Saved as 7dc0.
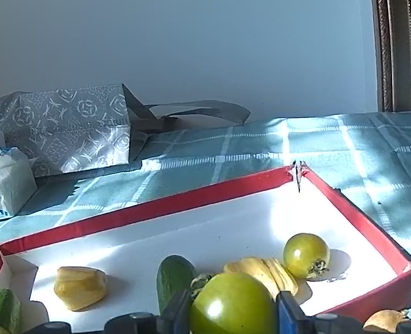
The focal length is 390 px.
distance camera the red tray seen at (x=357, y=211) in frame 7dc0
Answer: About 29 cm
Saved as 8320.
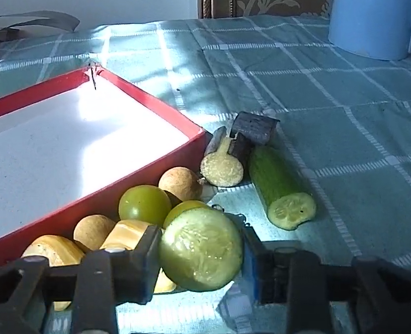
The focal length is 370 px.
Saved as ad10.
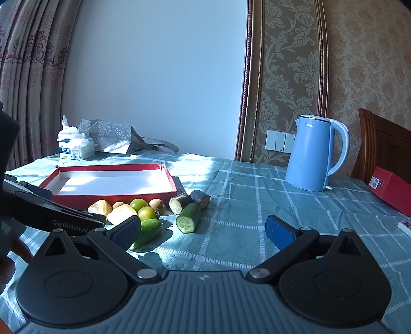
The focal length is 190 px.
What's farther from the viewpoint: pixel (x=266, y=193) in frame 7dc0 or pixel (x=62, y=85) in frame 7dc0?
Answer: Pixel (x=62, y=85) in frame 7dc0
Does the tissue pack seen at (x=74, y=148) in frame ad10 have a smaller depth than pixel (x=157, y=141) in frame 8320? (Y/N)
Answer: N
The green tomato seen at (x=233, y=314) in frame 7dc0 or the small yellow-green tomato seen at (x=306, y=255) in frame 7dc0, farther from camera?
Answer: The small yellow-green tomato
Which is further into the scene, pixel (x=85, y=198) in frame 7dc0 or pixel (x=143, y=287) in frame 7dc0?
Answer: Pixel (x=85, y=198) in frame 7dc0
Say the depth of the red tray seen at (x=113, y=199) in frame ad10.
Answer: About 33 cm
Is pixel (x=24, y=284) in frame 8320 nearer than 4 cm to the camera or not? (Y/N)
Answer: N
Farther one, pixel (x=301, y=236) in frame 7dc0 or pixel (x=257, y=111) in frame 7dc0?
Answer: Pixel (x=257, y=111) in frame 7dc0
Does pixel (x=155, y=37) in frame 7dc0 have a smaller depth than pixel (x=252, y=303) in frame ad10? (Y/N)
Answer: N
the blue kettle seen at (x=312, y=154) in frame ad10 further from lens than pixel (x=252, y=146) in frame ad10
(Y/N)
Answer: N
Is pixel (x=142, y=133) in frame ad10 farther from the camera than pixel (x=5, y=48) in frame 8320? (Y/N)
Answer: Y
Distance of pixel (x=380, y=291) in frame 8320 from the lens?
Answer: About 8 cm
